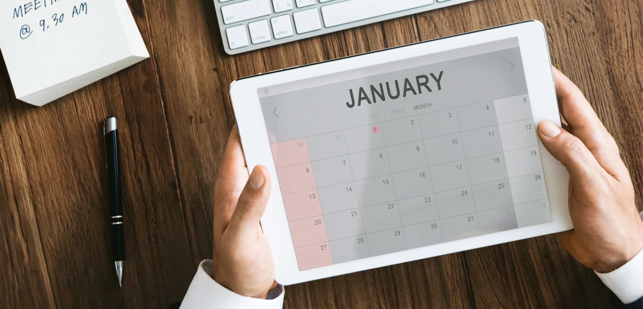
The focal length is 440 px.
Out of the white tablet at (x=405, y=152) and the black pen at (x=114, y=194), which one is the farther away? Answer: The black pen
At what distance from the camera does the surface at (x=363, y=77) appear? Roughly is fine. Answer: 32cm
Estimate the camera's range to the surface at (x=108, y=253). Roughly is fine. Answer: 39cm
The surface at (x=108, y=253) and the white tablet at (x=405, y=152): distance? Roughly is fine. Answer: 28cm
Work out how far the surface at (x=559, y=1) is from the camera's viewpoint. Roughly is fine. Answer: 38cm
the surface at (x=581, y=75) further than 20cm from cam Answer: Yes
